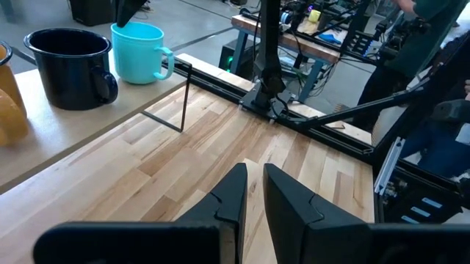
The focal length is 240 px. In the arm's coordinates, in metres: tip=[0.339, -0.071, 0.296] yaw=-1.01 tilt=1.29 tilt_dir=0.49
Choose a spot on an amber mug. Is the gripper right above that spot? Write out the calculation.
Amber mug: pixel (13, 123)
Spot straight below the gripper: below the image
Gap right in the image ~ -0.225 m
Gap up in the image ~ 0.128 m
Image right, in the arm's axes = (cos(yaw), sin(yaw)) = (cos(-1.01), sin(-1.01)) = (0.532, -0.847)
Image up, in the arm's axes = (-sin(yaw), cos(yaw)) = (0.847, 0.532)
Move = gap right * image right + gap up * image up = -0.225 * (0.532, -0.847) + 0.128 * (0.847, 0.532) = (-0.011, 0.259) m
Goal = tip + move = (0.339, -0.071) + (-0.011, 0.259) = (0.328, 0.188) m
Distance to move = sqrt((-0.011)**2 + 0.259**2) = 0.259 m
Lined up (within 0.02 m)? 0.259 >= 0.02, so no
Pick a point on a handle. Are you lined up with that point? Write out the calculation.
Handle: pixel (105, 74)
Spot straight below the gripper: below the image
Gap right in the image ~ -0.179 m
Gap up in the image ~ 0.243 m
Image right, in the arm's axes = (cos(yaw), sin(yaw)) = (cos(-1.01), sin(-1.01)) = (0.532, -0.847)
Image up, in the arm's axes = (-sin(yaw), cos(yaw)) = (0.847, 0.532)
Move = gap right * image right + gap up * image up = -0.179 * (0.532, -0.847) + 0.243 * (0.847, 0.532) = (0.111, 0.281) m
Goal = tip + move = (0.339, -0.071) + (0.111, 0.281) = (0.450, 0.210) m
Distance to move = sqrt(0.111**2 + 0.281**2) = 0.302 m
Lined up (within 0.02 m)? 0.302 >= 0.02, so no
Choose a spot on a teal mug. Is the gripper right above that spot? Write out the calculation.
Teal mug: pixel (139, 50)
Spot straight below the gripper: below the image
Gap right in the image ~ -0.162 m
Gap up in the image ~ 0.338 m
Image right, in the arm's axes = (cos(yaw), sin(yaw)) = (cos(-1.01), sin(-1.01)) = (0.532, -0.847)
Image up, in the arm's axes = (-sin(yaw), cos(yaw)) = (0.847, 0.532)
Move = gap right * image right + gap up * image up = -0.162 * (0.532, -0.847) + 0.338 * (0.847, 0.532) = (0.200, 0.317) m
Goal = tip + move = (0.339, -0.071) + (0.200, 0.317) = (0.539, 0.246) m
Distance to move = sqrt(0.200**2 + 0.317**2) = 0.375 m
Lined up (within 0.02 m)? 0.375 >= 0.02, so no
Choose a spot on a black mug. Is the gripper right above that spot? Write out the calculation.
Black mug: pixel (81, 78)
Spot straight below the gripper: below the image
Gap right in the image ~ -0.209 m
Gap up in the image ~ 0.233 m
Image right, in the arm's axes = (cos(yaw), sin(yaw)) = (cos(-1.01), sin(-1.01)) = (0.532, -0.847)
Image up, in the arm's axes = (-sin(yaw), cos(yaw)) = (0.847, 0.532)
Move = gap right * image right + gap up * image up = -0.209 * (0.532, -0.847) + 0.233 * (0.847, 0.532) = (0.086, 0.301) m
Goal = tip + move = (0.339, -0.071) + (0.086, 0.301) = (0.425, 0.230) m
Distance to move = sqrt(0.086**2 + 0.301**2) = 0.313 m
Lined up (within 0.02 m)? 0.313 >= 0.02, so no
